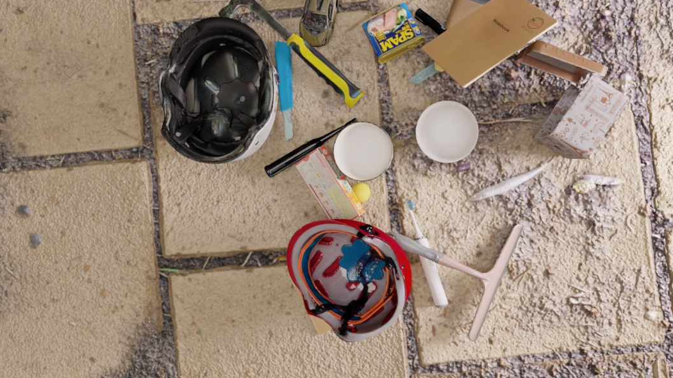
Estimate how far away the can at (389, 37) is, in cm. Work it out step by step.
Edges: (370, 43), (415, 20)
Actual size across the view ≈ 9.9 cm
Size in the image = √((415 - 370)² + (43 - 20)²) = 51 px
Focal length ≈ 590 px
Depth = focal length · actual size / size in the image = 590 · 9.9 / 51 = 114.5 cm
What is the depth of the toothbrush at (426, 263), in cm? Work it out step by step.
Edges: (407, 199), (442, 307)
Actual size across the view ≈ 22.5 cm
Size in the image = √((442 - 407)² + (307 - 199)²) = 114 px
Depth = focal length · actual size / size in the image = 590 · 22.5 / 114 = 116.4 cm
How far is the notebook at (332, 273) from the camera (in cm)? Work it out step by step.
Edges: (347, 219), (348, 341)
Actual size across the view ≈ 24.7 cm
Size in the image = √((348 - 347)² + (341 - 219)²) = 122 px
Depth = focal length · actual size / size in the image = 590 · 24.7 / 122 = 119.5 cm
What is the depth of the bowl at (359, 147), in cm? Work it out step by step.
Edges: (333, 151), (393, 151)
Actual size across the view ≈ 11.9 cm
Size in the image = 393 - 333 = 60 px
Depth = focal length · actual size / size in the image = 590 · 11.9 / 60 = 117.0 cm
